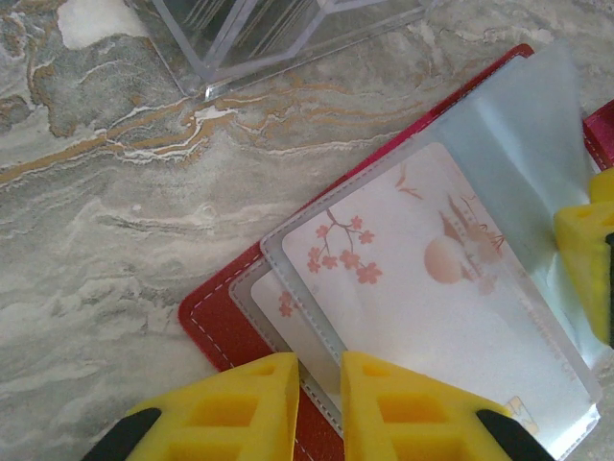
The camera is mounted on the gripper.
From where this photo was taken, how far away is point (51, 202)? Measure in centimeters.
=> 8.6 centimeters
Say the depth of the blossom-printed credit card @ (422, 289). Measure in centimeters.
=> 9.8 centimeters
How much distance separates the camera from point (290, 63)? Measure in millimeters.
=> 113 millimeters
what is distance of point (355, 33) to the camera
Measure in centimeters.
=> 12.4 centimeters
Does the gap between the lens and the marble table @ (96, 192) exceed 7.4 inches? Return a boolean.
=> false
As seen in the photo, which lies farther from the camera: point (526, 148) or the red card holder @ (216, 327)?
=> point (526, 148)
